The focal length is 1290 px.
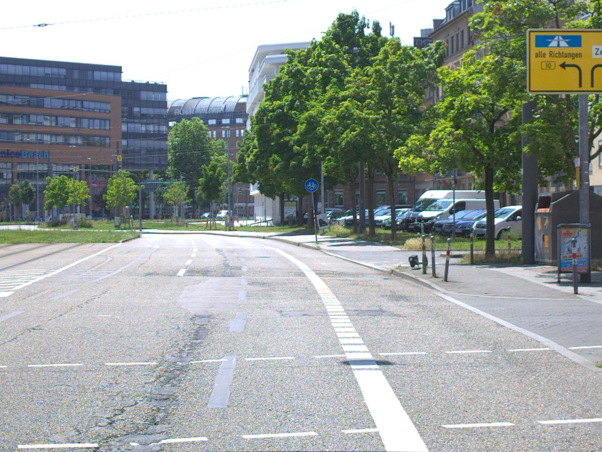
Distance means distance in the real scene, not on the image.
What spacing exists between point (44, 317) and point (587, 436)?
424 inches

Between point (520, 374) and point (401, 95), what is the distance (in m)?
44.5

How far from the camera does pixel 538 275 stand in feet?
91.9

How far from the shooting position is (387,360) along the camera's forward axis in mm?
12913

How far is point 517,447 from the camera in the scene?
8331mm

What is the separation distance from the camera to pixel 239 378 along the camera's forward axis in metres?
11.6

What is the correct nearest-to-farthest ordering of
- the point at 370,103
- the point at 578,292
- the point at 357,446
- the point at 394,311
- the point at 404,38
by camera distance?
the point at 357,446 < the point at 394,311 < the point at 578,292 < the point at 370,103 < the point at 404,38

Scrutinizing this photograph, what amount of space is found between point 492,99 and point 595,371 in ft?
69.8

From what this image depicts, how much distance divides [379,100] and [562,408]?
4793cm

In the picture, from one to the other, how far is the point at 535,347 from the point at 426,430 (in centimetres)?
538

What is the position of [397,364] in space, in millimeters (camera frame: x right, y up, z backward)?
(939, -1339, -12541)

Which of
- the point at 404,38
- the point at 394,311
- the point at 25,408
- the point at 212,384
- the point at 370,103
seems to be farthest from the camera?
the point at 404,38

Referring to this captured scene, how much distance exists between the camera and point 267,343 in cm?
1441

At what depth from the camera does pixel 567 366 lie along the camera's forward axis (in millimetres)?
12486

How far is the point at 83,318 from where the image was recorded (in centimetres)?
1791

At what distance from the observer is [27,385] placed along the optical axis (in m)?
11.1

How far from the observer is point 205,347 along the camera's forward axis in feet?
46.3

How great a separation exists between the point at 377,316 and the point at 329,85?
48.4 m

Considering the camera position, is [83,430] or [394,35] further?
[394,35]

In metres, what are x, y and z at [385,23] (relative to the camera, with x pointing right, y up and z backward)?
(4.39, 10.48, -67.30)

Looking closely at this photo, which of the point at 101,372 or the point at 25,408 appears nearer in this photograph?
the point at 25,408

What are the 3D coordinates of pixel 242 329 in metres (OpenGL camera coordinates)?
(-0.73, -1.29, -16.25)

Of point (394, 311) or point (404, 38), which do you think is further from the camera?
point (404, 38)
